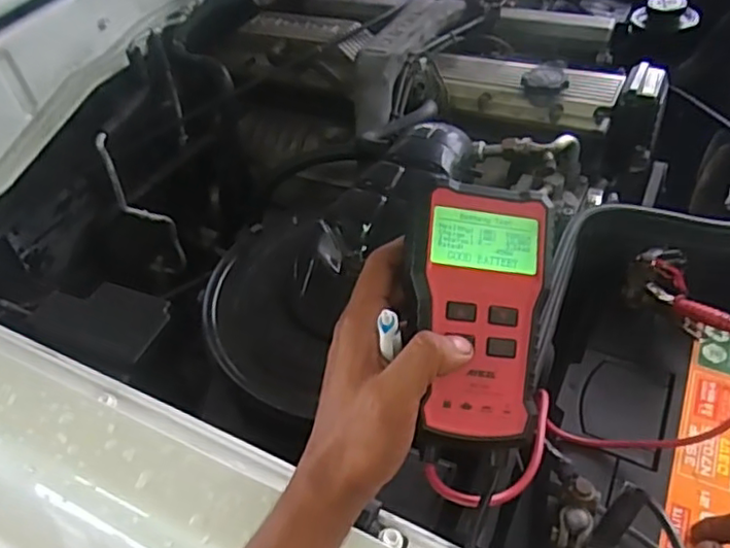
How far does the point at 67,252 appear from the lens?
891 mm

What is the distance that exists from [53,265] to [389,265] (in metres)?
0.664

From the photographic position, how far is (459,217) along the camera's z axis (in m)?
0.367

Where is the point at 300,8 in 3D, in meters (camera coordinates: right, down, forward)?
(-0.127, -0.520, 1.249)

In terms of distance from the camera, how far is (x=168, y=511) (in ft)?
1.322

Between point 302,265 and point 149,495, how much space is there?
10.25 inches

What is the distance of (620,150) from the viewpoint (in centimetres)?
86.9

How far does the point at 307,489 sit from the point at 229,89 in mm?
742

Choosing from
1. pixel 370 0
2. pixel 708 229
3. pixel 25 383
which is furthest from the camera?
pixel 370 0

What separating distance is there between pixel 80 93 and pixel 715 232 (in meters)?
0.801

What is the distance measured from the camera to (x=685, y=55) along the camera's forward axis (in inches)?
41.03

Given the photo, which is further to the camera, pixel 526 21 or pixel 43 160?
pixel 526 21

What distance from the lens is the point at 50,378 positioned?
1.505ft

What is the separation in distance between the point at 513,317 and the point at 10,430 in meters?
0.345

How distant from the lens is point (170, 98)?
0.984 m

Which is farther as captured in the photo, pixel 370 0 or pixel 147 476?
pixel 370 0

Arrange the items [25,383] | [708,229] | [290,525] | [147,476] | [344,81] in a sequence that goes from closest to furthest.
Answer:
[290,525] → [147,476] → [25,383] → [708,229] → [344,81]

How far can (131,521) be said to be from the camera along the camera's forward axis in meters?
0.407

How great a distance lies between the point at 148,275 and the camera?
1018 mm

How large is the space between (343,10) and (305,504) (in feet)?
3.668

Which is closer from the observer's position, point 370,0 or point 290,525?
point 290,525

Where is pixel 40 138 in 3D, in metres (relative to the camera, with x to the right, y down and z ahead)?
(-0.420, -0.175, 0.830)

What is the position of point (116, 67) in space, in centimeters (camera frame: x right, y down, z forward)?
(-35.6, -29.6, 91.8)
